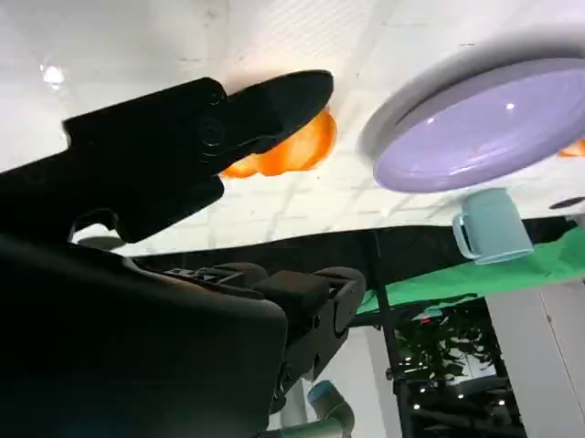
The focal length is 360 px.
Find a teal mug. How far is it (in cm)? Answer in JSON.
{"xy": [489, 229], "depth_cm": 49.9}
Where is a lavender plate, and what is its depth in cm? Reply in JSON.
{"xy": [484, 123], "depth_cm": 32.1}
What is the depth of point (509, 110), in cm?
30.4
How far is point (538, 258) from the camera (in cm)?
96.7
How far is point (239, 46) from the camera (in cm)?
20.2
